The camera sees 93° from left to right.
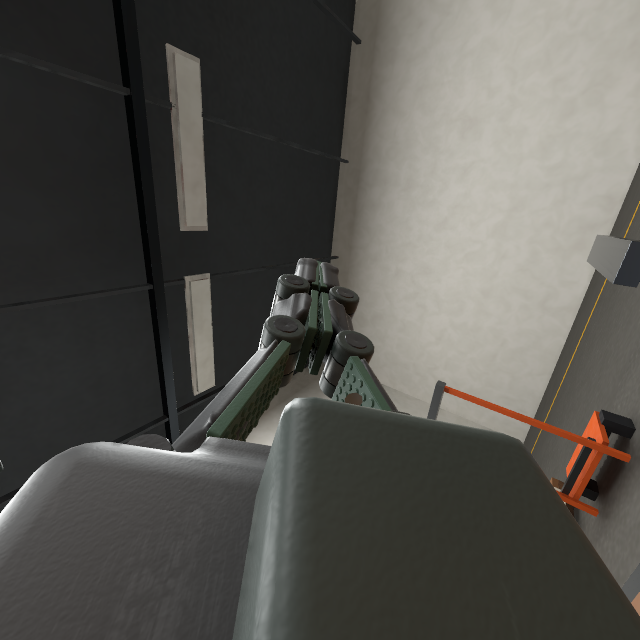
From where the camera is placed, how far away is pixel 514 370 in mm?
7225

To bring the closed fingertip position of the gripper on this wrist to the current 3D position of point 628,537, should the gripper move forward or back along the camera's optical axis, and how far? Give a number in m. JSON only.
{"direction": "forward", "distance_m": 1.906}

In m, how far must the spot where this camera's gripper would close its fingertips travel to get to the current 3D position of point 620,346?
4.636

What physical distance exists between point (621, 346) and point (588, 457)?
5.189ft

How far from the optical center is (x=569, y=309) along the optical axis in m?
6.337

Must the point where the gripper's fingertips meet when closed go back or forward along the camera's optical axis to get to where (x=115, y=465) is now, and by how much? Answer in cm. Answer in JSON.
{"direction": "back", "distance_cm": 13.0}

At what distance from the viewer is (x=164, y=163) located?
4772mm

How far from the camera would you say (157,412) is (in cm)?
589.8

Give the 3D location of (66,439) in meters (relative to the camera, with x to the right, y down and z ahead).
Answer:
(-3.961, 1.867, 4.708)

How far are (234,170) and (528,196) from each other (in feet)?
19.743

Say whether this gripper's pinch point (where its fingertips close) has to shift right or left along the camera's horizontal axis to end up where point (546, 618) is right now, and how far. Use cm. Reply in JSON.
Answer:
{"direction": "right", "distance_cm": 2.0}

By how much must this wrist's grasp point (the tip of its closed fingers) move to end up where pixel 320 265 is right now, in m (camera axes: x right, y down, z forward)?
(0.004, -0.016, 0.004)

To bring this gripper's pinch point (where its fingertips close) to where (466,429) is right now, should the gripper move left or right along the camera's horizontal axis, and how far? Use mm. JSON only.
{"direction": "right", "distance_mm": 21}

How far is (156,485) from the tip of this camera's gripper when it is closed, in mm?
137

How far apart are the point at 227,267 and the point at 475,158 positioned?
5.911 m

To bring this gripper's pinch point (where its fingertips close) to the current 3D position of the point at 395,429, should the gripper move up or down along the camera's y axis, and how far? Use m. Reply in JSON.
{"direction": "down", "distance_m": 0.028}

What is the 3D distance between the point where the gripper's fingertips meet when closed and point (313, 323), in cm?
5.4

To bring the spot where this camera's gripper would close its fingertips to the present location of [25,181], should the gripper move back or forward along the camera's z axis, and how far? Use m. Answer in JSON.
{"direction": "forward", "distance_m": 3.411}

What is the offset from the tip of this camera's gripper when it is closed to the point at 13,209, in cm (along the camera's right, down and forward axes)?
(-362.3, -129.2, 339.3)

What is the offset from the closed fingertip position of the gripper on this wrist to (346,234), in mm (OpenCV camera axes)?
(789, -2518, 8759)
